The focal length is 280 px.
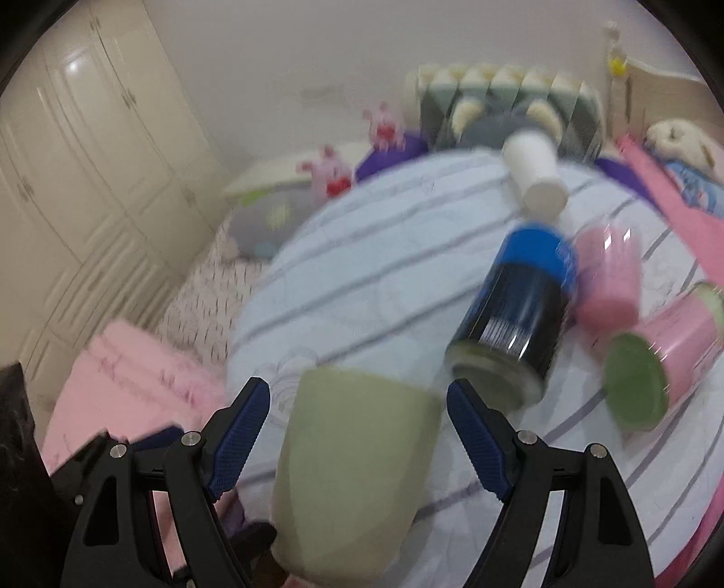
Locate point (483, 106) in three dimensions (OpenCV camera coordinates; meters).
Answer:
(0.382, -0.624, 0.622)

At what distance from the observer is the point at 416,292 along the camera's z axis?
225mm

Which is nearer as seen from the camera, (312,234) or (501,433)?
(501,433)

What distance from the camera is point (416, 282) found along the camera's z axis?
233 mm

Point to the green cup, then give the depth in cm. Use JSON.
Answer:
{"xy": [353, 471], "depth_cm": 9.8}

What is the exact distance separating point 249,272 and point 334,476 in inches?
42.03

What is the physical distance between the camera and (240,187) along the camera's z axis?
1283mm

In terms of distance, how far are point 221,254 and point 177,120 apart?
1.063m

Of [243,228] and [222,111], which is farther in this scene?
[222,111]

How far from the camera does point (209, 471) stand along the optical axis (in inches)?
2.45

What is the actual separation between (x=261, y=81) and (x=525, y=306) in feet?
5.280

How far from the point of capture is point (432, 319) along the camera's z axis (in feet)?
0.676

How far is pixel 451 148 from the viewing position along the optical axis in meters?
0.756

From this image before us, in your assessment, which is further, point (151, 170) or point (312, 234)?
point (151, 170)

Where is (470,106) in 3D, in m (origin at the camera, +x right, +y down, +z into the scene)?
(0.347, -0.628, 0.643)

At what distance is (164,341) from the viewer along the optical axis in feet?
3.211

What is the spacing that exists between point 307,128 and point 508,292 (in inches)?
59.14

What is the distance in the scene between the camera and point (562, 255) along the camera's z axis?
0.460 feet
